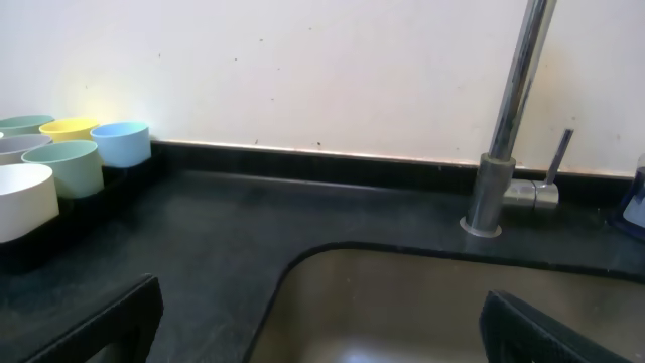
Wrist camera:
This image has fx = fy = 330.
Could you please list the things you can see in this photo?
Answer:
I can see a metal tap, a sink, a dark countertop, several colourful cups in a black tray, a pale wall, part of an object at the right edge, and two dark gripper fingers.
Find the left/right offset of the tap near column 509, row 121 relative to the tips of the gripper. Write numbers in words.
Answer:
Right twenty centimetres.
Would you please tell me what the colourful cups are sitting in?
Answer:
A black tray
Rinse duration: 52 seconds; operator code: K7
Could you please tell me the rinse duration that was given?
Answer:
The rinse duration given is 52 seconds.
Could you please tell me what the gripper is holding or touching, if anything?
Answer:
Nothing
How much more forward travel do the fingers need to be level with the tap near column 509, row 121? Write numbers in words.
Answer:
Twenty-seven centimetres.
